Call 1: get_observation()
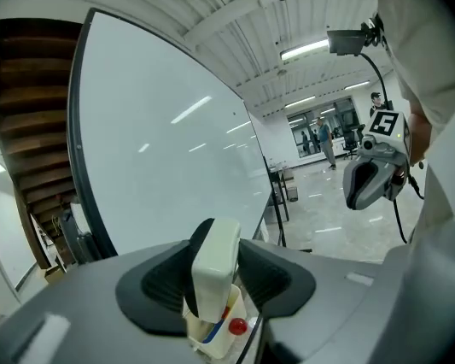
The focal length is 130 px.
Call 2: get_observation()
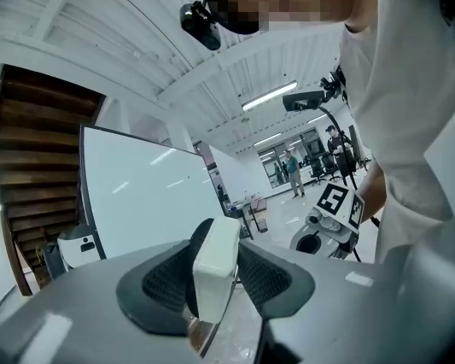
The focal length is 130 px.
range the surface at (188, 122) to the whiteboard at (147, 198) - 229 centimeters
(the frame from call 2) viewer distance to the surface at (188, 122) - 244 centimeters
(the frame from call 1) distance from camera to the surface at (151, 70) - 24 centimeters
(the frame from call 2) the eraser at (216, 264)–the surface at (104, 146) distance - 73 centimeters
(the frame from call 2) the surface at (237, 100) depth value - 242 centimeters
